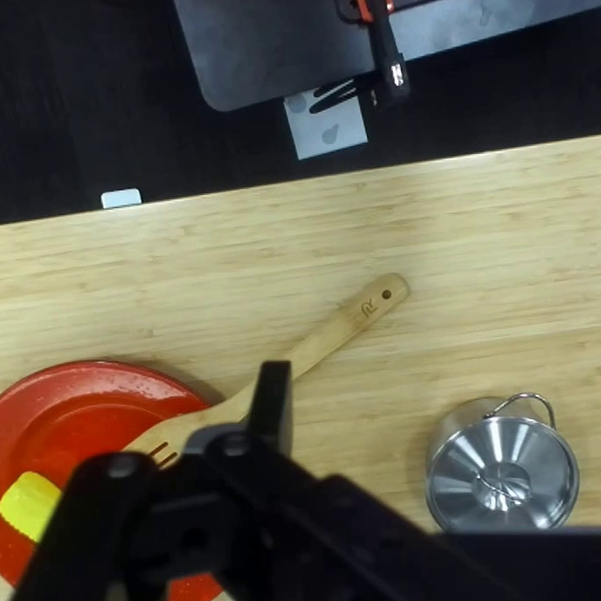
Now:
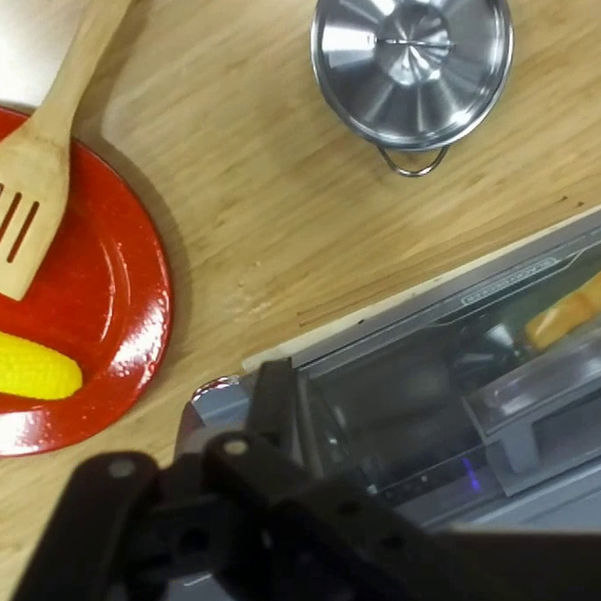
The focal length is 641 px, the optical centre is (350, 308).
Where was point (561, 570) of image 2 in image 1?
on the gripper
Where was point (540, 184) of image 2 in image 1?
hidden
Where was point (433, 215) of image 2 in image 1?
hidden
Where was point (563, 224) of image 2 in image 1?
out of view
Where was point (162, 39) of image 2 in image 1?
[325, 381]
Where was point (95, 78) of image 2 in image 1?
hidden
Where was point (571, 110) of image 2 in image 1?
hidden
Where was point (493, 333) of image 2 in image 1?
out of view
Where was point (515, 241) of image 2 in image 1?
out of view
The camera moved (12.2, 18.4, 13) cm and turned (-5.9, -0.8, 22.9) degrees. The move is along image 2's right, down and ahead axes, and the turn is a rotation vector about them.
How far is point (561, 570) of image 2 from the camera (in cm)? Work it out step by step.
Same point in image 1: it moves with the camera, so can't triangulate
Depth ≈ 8.8 cm
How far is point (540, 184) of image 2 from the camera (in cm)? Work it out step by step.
Same point in image 1: hidden, so can't triangulate
Depth ≈ 47.5 cm
